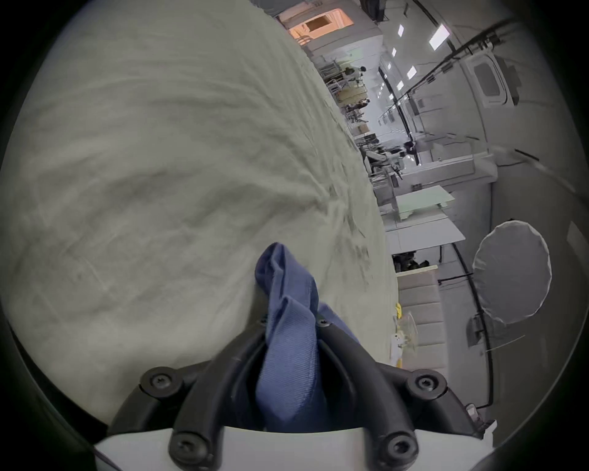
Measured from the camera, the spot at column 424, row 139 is 5.06 metres away.
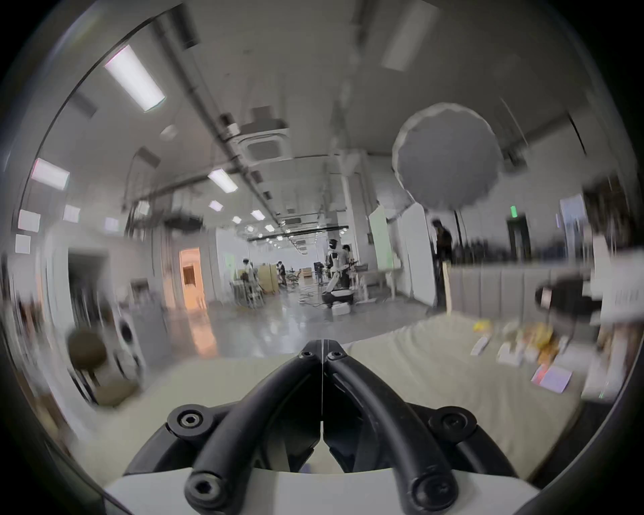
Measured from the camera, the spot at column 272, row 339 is 2.79 metres away.
